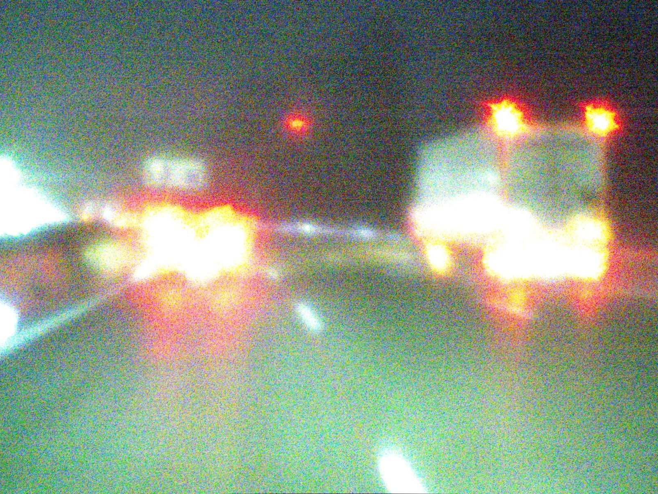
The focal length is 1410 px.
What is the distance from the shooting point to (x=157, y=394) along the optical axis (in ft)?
40.5

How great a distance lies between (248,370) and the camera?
14486 mm

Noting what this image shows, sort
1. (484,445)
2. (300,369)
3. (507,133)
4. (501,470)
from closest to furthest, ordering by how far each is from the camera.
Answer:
1. (501,470)
2. (484,445)
3. (300,369)
4. (507,133)

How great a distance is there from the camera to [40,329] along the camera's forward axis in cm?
1995

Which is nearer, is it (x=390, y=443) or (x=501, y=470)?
(x=501, y=470)

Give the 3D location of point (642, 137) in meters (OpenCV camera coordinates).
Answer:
(7.15, -2.48, 32.14)

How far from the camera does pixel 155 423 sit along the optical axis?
415 inches

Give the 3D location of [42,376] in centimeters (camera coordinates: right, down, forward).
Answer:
(-285, 129, 1405)

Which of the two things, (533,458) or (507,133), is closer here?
(533,458)

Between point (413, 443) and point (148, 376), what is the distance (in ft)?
15.7

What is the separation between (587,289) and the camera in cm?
3217

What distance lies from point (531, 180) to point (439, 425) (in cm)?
2212

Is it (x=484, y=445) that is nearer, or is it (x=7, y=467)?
(x=7, y=467)

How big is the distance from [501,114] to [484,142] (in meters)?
0.74

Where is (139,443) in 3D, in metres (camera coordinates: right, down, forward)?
(-1.33, 1.36, 9.87)

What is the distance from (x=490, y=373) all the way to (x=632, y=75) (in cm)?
1848

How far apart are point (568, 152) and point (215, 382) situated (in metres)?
20.2

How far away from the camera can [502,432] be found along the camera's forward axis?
407 inches

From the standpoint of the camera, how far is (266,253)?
105ft

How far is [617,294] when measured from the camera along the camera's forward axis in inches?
1268

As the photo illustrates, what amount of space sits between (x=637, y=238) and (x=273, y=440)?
23551 millimetres

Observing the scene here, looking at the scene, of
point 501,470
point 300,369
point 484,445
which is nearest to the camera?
point 501,470

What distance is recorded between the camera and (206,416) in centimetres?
1106
